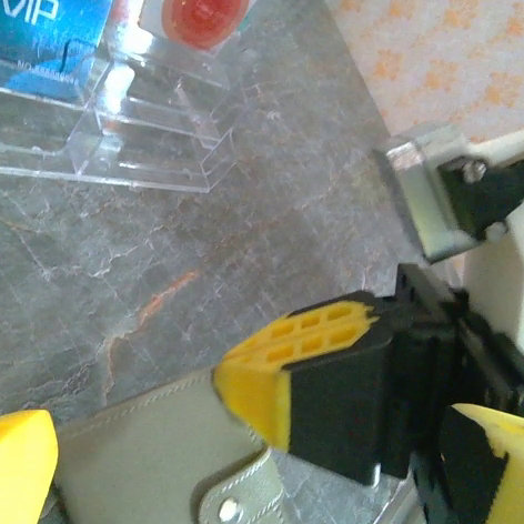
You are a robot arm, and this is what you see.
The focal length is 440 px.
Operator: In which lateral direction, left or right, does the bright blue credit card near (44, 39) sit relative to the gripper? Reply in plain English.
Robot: The bright blue credit card near (44, 39)? left.
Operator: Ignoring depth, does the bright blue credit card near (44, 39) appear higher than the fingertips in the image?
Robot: Yes.
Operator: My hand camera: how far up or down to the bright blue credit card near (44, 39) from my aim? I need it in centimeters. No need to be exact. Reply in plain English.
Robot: Moving 8 cm up aligns it.
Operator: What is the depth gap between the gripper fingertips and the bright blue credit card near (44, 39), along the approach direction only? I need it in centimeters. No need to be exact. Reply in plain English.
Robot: Roughly 13 cm ahead of the tips.
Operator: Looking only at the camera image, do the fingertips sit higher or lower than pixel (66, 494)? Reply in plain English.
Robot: In the camera image, the fingertips appear higher than pixel (66, 494).
